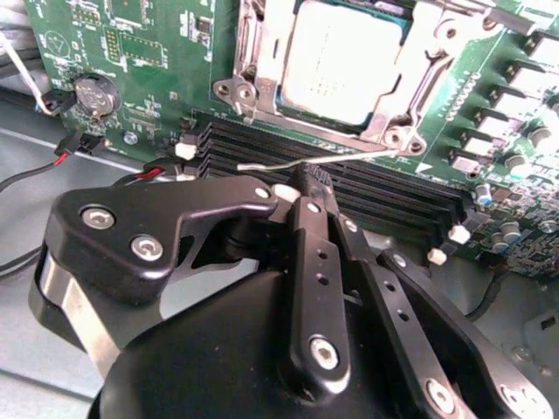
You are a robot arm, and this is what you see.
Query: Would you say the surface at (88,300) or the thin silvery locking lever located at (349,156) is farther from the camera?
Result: The thin silvery locking lever located at (349,156).
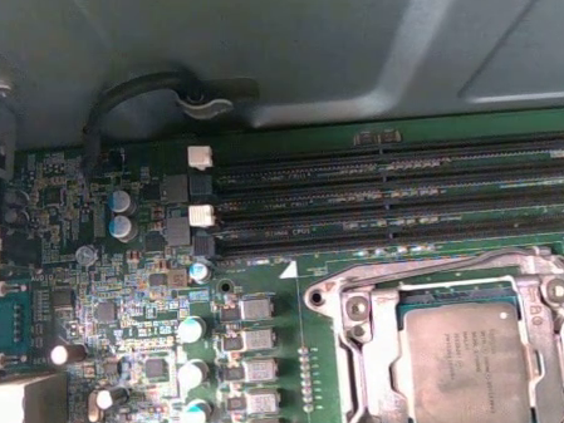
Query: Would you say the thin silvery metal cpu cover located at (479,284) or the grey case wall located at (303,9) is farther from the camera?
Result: The thin silvery metal cpu cover.
